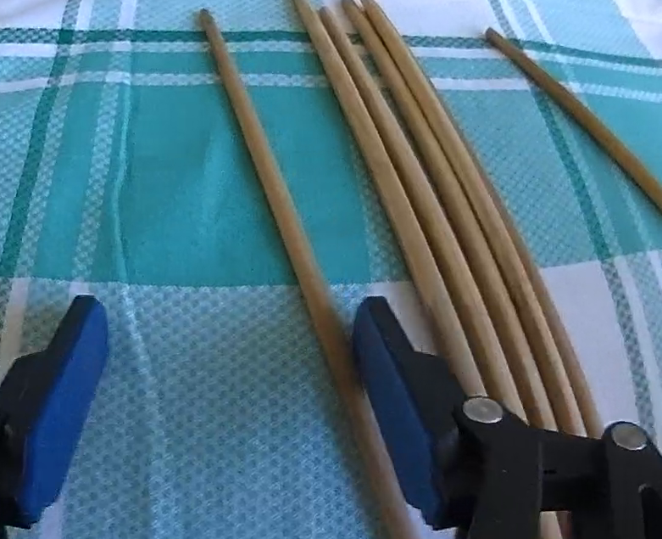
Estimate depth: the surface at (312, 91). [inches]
Approx. 6.5 inches.

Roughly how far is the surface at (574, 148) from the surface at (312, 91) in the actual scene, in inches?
Approx. 3.8 inches.

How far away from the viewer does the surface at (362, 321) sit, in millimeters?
Approx. 120 millimeters.

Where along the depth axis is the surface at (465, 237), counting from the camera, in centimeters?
Approx. 14.5 centimeters.

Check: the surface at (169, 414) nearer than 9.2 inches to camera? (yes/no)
Yes.

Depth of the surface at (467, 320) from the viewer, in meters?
Approx. 0.135 meters.

